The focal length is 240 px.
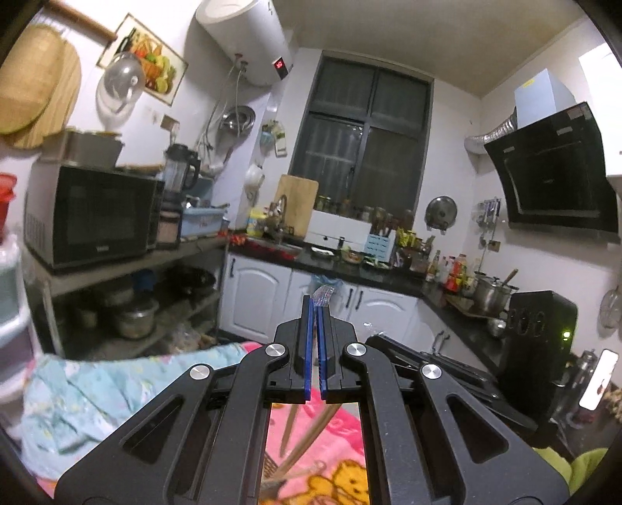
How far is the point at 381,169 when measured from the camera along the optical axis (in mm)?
1993

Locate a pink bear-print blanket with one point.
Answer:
(342,478)

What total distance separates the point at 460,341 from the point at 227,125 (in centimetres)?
192.4

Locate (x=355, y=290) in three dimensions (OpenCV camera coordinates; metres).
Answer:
(0.275, 0.268, 1.435)

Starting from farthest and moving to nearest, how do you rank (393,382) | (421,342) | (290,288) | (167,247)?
(290,288) → (421,342) → (167,247) → (393,382)

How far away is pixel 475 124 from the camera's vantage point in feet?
5.588

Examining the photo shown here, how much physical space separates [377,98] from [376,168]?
74.0 centimetres

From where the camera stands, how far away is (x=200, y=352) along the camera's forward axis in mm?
641

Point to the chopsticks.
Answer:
[289,430]

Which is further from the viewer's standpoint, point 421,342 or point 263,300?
point 263,300

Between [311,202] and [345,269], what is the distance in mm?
676

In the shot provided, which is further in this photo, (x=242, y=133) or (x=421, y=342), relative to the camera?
(x=242, y=133)

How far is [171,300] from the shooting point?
1145 mm

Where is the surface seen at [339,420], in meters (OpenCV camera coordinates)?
(0.075, 0.453, 0.501)

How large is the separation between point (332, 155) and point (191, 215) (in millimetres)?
1428

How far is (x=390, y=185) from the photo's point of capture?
6.512 ft

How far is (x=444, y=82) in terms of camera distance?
171.0cm

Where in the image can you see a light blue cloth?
(97,388)

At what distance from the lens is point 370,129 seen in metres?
1.978

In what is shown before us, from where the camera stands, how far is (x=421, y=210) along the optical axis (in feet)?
6.135
